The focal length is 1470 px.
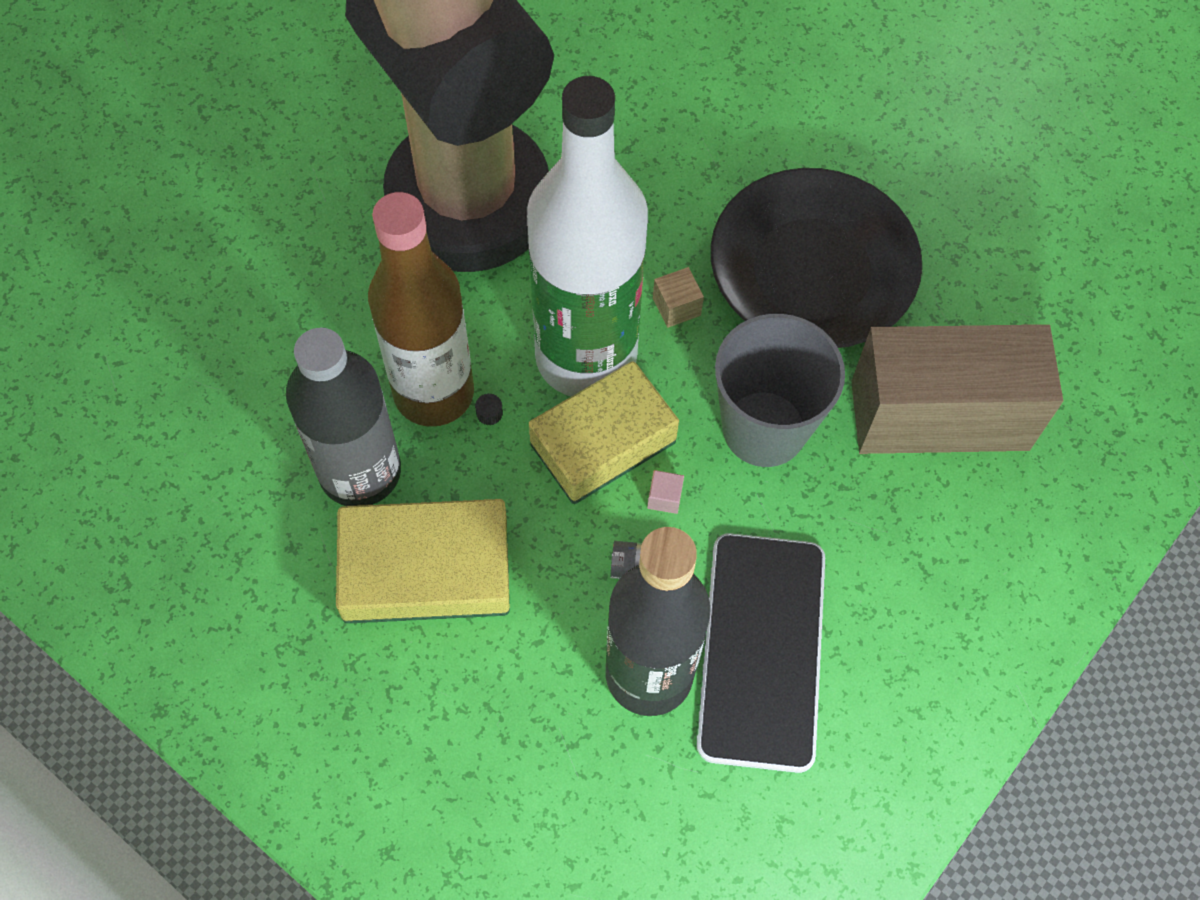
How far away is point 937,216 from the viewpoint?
45.11 inches

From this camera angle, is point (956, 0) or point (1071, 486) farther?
point (956, 0)

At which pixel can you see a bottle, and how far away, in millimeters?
(657, 626), 832 millimeters

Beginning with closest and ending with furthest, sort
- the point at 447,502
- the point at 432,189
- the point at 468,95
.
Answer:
the point at 468,95 < the point at 447,502 < the point at 432,189

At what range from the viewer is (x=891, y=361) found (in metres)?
1.000

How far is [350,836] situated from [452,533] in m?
0.208

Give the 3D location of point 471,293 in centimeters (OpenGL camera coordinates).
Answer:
(-9.7, 11.9, -111.2)

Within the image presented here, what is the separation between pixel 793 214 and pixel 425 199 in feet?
0.931

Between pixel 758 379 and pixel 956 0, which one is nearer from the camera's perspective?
pixel 758 379

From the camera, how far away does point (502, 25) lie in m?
0.912

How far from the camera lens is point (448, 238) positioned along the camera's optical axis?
3.578ft

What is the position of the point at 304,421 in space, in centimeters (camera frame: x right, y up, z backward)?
(-18.6, 1.8, -92.3)

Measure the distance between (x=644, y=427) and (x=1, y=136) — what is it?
57.6 cm

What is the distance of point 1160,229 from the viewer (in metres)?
1.143

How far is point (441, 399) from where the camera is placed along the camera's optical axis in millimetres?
1029

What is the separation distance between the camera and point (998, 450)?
3.482 feet

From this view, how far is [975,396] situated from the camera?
99.0 centimetres

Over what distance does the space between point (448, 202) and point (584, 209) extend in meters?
0.228
